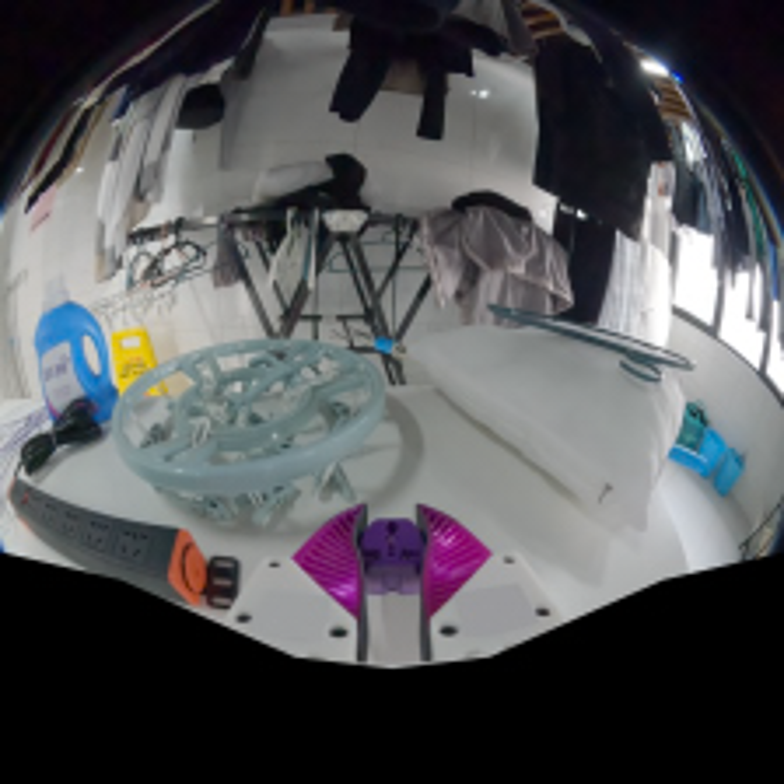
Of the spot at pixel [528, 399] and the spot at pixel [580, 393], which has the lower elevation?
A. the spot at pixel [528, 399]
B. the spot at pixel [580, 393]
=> A. the spot at pixel [528, 399]
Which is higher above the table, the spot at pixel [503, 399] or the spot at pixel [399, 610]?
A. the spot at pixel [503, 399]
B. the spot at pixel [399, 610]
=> A. the spot at pixel [503, 399]
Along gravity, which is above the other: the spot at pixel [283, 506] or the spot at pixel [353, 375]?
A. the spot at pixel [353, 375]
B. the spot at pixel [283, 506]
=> A. the spot at pixel [353, 375]
